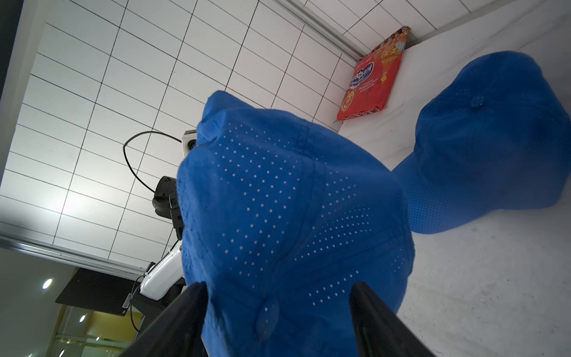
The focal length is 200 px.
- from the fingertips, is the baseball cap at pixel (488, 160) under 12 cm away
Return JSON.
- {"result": false}
